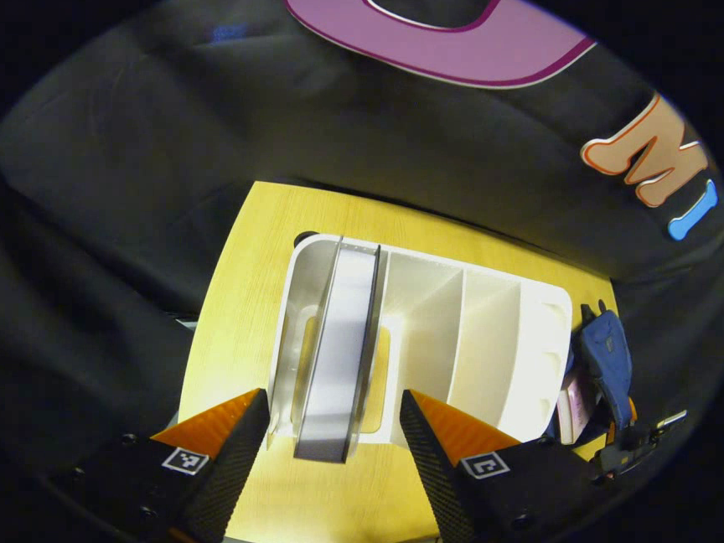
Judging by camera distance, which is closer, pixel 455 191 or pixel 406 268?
pixel 406 268

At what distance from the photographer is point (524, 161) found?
0.904 ft

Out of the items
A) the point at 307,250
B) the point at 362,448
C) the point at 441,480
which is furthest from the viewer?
the point at 362,448

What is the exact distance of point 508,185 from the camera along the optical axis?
337 millimetres

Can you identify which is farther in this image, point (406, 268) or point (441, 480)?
point (406, 268)

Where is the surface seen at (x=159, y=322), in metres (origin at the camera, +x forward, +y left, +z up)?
(0.540, 0.523, -0.141)

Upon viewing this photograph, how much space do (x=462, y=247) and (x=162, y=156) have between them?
0.548 metres

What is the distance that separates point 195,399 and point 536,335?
1.509 ft

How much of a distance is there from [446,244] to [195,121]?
0.477 meters

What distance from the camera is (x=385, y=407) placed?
350mm

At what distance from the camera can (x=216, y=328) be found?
1.081 ft

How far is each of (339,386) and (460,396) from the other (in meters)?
0.259

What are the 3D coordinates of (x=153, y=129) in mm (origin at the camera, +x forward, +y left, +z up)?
(220, 261, 220)

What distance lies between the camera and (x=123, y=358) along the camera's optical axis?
17.05 inches

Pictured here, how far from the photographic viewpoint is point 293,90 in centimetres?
22.4

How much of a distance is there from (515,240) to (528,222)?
0.139 meters

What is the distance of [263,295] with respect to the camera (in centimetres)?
36.6

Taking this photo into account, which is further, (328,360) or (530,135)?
(530,135)

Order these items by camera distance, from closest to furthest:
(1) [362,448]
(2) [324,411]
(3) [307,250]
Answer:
(2) [324,411]
(3) [307,250]
(1) [362,448]

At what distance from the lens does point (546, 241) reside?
502mm

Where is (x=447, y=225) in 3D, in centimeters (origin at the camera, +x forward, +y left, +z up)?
(51.7, -17.2, 10.6)

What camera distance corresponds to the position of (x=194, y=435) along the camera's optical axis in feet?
0.237

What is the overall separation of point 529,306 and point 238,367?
1.265 feet
